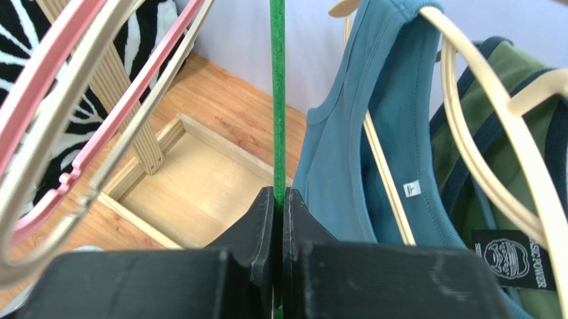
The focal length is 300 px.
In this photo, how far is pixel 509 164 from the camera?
0.235 metres

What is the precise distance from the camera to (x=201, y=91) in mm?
733

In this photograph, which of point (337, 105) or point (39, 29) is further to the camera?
point (39, 29)

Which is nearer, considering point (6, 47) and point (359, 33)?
point (359, 33)

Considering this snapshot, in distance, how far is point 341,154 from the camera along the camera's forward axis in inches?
12.58

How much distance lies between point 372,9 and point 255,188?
0.463m

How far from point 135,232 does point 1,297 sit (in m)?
0.226

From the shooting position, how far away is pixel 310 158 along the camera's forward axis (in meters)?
0.401

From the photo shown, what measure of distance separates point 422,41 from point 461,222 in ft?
0.557

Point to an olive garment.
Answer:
(535, 133)

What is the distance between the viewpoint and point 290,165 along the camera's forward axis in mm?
671

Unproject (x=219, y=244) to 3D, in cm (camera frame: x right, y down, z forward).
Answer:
(-1.7, 2.3, 8.0)

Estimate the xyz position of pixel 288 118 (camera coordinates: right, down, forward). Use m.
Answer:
(0.010, -0.100, 0.729)

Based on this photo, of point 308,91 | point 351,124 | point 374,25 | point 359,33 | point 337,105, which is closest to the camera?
point 374,25

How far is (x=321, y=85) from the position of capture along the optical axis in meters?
0.634

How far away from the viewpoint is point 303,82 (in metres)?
0.656

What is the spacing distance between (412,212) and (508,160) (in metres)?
0.084

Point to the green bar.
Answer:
(277,98)

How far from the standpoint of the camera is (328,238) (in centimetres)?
8.6
